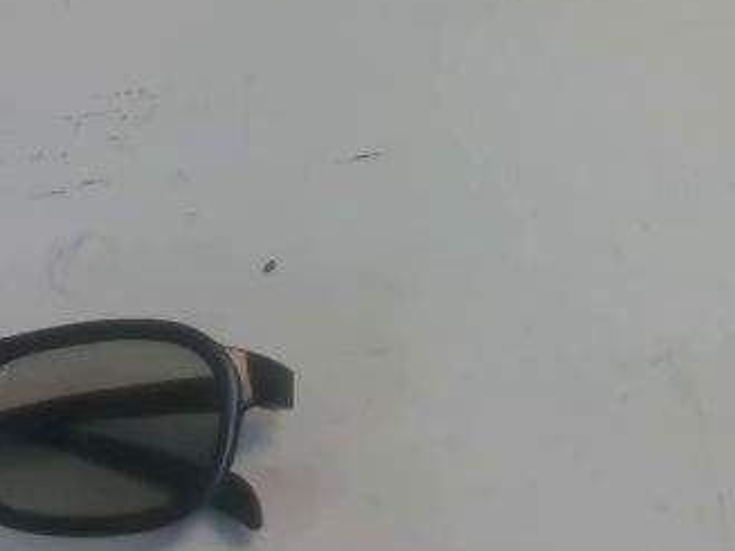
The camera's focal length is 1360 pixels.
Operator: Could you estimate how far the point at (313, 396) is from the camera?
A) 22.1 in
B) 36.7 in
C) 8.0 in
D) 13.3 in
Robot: D
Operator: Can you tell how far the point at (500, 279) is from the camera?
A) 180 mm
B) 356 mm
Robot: B
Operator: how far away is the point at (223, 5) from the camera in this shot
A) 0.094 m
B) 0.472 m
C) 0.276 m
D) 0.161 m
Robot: B
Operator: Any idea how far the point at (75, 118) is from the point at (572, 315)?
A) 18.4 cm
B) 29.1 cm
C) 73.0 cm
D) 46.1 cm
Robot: A
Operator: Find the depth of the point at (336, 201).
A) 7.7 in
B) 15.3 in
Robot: B
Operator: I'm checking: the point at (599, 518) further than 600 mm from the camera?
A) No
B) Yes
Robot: A
